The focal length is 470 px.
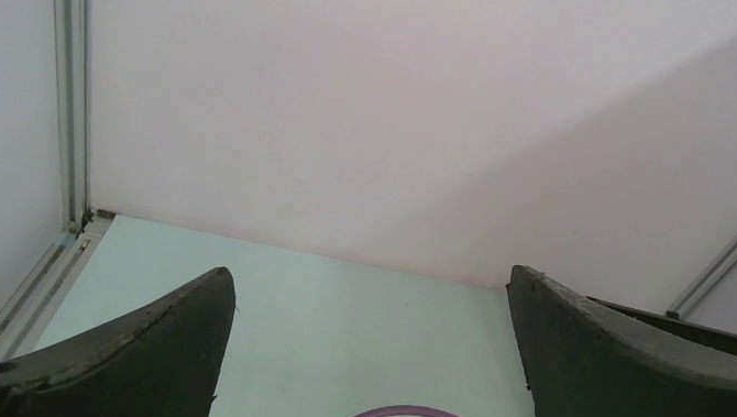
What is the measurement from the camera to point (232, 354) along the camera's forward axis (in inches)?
24.59

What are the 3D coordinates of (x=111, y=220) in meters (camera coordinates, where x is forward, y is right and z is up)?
(0.776, -0.420, -0.020)

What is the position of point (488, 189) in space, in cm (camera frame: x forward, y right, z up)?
(80.6, 20.6, 3.2)

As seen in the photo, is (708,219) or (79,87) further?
(708,219)

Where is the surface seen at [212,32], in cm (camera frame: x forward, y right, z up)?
(63.5, -20.6, 23.4)

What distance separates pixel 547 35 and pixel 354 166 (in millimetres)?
340

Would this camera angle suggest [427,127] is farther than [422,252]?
No

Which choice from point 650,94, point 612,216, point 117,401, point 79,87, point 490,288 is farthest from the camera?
point 490,288

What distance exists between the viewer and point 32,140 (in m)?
0.605

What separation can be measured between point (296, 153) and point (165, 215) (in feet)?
0.820

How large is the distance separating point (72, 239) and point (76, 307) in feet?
0.589

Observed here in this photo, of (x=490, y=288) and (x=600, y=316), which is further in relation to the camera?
(x=490, y=288)

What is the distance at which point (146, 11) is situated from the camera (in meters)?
0.618

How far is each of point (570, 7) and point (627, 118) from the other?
217 mm

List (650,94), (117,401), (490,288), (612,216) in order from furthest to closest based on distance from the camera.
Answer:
(490,288), (612,216), (650,94), (117,401)

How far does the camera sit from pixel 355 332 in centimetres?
72.7

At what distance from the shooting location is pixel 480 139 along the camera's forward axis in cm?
75.0

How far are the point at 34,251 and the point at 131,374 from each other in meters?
0.728

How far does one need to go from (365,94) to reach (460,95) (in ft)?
0.463

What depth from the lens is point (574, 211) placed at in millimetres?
845

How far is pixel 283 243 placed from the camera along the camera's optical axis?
840mm

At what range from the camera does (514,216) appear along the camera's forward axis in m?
0.843

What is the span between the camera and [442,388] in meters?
0.688
